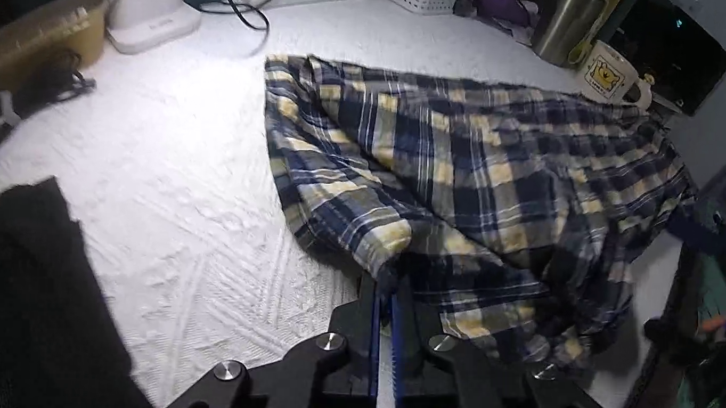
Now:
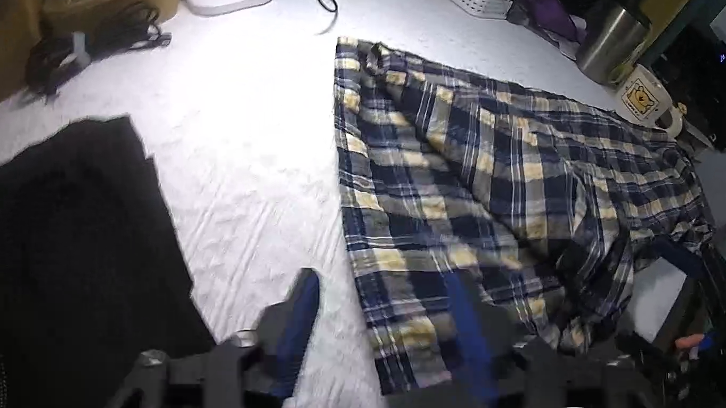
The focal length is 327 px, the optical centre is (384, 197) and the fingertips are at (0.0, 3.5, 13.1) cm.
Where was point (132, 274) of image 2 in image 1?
[69, 357]
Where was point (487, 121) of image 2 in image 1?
[441, 126]
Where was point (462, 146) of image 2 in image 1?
[414, 159]
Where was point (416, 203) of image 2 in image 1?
[370, 232]
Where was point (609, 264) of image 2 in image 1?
[603, 265]
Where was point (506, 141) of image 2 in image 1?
[465, 145]
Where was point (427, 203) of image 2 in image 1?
[383, 230]
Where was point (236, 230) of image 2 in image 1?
[171, 294]
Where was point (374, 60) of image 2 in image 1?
[307, 75]
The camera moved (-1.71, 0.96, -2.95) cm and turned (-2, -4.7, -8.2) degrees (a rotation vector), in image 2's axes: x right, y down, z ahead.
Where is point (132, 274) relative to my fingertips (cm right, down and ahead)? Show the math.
In image 1: (69, 357)
Lens distortion: too large to triangulate
Depth ≈ 12.5 cm
Right of the camera ≈ -12.7 cm
Down from the camera ≈ 3.9 cm
Offset = (right, down, depth) - fingertips = (-12.7, 3.9, 12.5) - (0.0, 3.5, 13.1) = (-12.7, 0.4, -0.6) cm
Between the fingers? no
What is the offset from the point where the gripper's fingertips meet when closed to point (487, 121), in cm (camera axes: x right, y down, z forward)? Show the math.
In image 1: (441, 126)
Lens distortion: small
With the camera's turn undone = (441, 126) rotated by (2, 4.7, 8.2) degrees = (480, 124)
Disparity in x = 480 - 487 = -7 px, too small to triangulate
Depth ≈ 25.7 cm
Right of the camera ≈ 8.6 cm
Down from the camera ≈ -6.3 cm
Offset = (right, down, depth) - fingertips = (8.6, -6.3, 25.7) - (0.0, 3.5, 13.1) = (8.6, -9.8, 12.6) cm
Between the fingers? no
